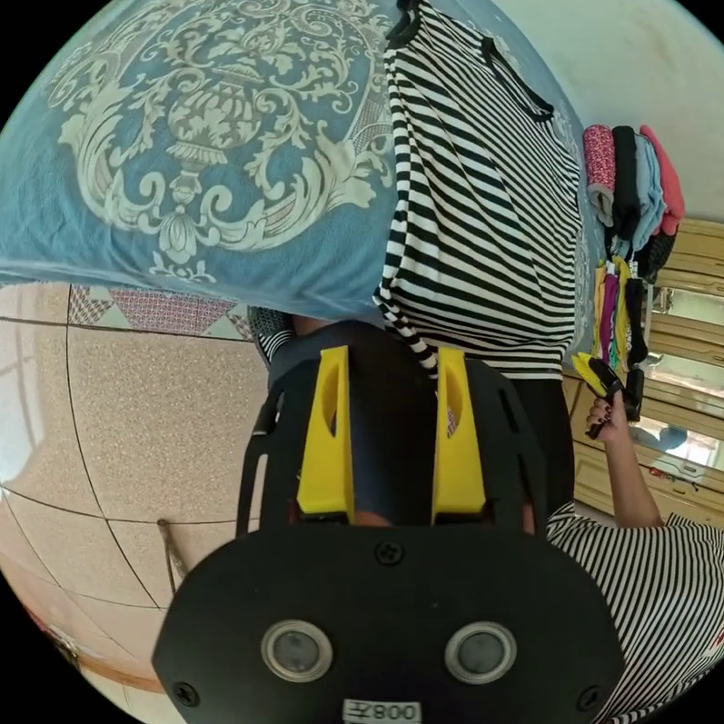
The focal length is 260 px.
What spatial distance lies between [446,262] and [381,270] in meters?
0.066

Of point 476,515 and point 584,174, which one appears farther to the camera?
point 584,174

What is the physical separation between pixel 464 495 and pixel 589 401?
153.4cm

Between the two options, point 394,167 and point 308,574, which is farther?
point 394,167

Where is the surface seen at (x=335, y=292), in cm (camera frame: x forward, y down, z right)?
(21.7, -6.1, -2.4)

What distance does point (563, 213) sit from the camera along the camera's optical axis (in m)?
0.354

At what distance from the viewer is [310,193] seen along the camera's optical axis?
14.9cm

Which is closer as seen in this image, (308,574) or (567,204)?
(308,574)

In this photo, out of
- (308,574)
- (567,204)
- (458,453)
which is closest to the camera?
(308,574)

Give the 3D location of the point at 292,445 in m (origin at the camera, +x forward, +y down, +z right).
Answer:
(0.079, 0.027, -0.023)

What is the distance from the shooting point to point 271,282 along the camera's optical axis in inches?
7.29

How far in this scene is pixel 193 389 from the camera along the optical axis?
22.64 inches

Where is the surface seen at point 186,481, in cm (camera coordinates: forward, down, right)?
(59.9, 33.9, -51.5)

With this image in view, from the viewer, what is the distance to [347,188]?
16.2 centimetres

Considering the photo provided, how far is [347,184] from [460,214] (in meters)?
0.119

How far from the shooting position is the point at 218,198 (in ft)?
0.405

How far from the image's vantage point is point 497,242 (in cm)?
24.3

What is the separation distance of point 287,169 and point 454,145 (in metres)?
0.186

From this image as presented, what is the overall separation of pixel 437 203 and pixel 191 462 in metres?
0.801

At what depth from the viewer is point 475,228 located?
8.87 inches

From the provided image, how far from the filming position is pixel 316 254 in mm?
171

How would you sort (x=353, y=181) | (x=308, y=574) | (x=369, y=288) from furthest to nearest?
(x=369, y=288), (x=353, y=181), (x=308, y=574)

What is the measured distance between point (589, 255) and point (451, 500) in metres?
0.853
